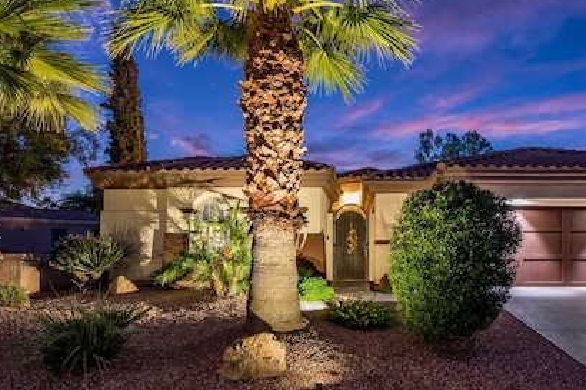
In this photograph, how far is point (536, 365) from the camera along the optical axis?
16.7ft

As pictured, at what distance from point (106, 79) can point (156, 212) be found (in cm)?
537

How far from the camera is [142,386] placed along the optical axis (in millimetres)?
4862

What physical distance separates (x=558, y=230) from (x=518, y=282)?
1.85 metres

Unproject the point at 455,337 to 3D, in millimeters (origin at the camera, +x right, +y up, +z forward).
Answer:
(2069, -1825, 5522)

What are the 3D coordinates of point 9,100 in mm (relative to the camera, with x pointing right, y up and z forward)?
(-4851, 1613, 8795)

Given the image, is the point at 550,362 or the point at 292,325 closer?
the point at 550,362

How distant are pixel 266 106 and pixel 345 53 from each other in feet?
9.33

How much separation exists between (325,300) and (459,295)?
15.8ft

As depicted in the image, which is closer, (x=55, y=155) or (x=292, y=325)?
(x=292, y=325)

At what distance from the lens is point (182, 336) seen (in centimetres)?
678

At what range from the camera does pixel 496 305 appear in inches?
211

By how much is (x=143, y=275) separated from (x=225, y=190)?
331 cm

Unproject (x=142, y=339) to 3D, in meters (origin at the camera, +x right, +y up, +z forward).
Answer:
(-2.09, -2.05, 6.72)

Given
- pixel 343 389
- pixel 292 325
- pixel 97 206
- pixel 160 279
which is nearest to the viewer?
pixel 343 389

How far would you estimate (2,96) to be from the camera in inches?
356

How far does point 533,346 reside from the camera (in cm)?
591

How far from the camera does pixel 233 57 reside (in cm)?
890

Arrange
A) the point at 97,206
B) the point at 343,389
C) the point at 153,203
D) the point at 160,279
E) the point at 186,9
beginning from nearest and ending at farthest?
the point at 343,389, the point at 186,9, the point at 160,279, the point at 153,203, the point at 97,206

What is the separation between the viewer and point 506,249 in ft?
17.8

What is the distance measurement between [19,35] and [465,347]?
853 cm

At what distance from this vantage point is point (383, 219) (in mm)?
13041

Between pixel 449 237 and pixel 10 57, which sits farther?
pixel 10 57
